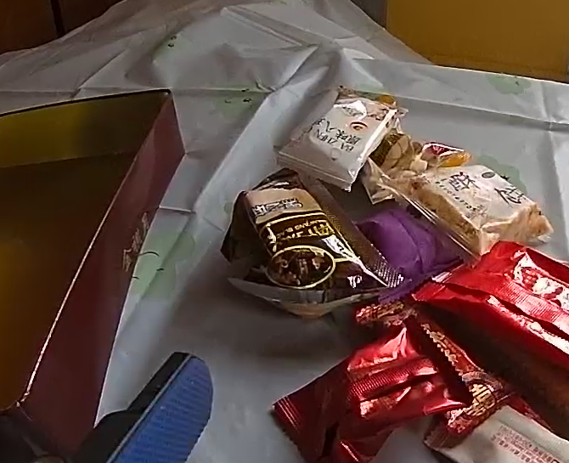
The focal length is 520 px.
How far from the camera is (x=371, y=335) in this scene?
253mm

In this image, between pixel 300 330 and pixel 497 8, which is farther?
pixel 497 8

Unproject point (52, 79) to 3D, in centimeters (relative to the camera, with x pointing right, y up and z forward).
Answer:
(-29.4, 17.4, 57.6)

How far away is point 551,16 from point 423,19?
0.251m

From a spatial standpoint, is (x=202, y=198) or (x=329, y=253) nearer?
(x=329, y=253)

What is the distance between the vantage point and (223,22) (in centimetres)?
59.7

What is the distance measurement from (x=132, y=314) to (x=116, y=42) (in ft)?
1.486

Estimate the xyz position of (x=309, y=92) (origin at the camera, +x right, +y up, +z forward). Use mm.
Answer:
(20, 123, 455)

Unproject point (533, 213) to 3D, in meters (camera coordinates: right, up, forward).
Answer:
(0.146, 0.010, 0.282)

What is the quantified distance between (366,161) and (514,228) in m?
0.100

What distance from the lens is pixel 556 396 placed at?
0.648ft

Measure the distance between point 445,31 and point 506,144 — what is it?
0.656 m

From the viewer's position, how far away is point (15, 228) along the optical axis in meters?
0.361

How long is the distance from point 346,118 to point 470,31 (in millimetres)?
731

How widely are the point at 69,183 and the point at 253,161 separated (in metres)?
0.154

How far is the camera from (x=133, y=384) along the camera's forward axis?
252 mm

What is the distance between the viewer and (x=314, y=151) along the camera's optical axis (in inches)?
12.06

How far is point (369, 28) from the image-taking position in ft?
2.820

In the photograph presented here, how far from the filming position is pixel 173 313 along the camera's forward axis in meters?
0.284

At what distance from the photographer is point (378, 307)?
25.3 centimetres

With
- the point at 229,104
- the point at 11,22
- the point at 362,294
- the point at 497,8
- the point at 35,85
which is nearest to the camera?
the point at 362,294

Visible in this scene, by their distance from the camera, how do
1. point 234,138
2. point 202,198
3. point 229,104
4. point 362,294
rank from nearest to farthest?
point 362,294 < point 202,198 < point 234,138 < point 229,104
